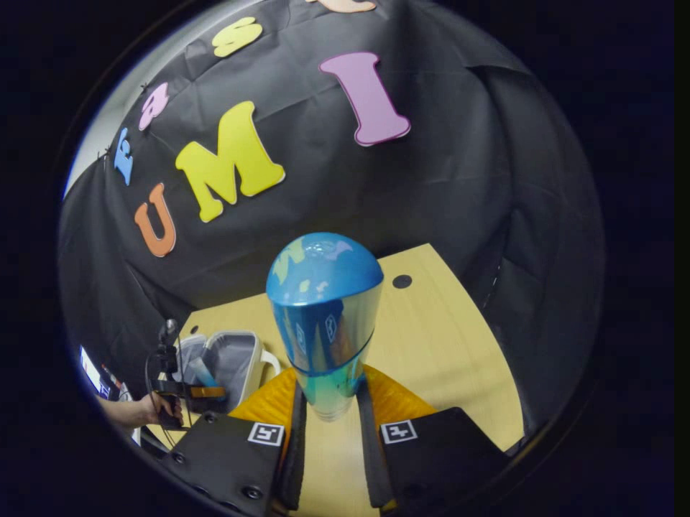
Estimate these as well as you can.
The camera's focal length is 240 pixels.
The scene depth at the point at (491, 127) is 514 millimeters.
Measured in 3D, the distance from the point at (389, 225) to the point at (235, 189) is 510 millimeters.
In camera coordinates, the point at (389, 225) has a depth of 695 millimeters.
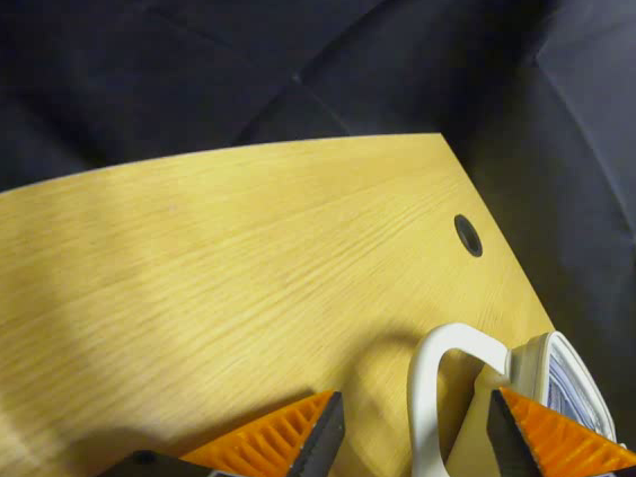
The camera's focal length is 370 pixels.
The scene depth at the point at (590, 3) is 274 millimeters.
Measured in 3D, the distance from the point at (590, 3) to the point at (275, 425) is 573 millimeters.
In camera coordinates, the point at (275, 425) has a depth of 104 millimeters.
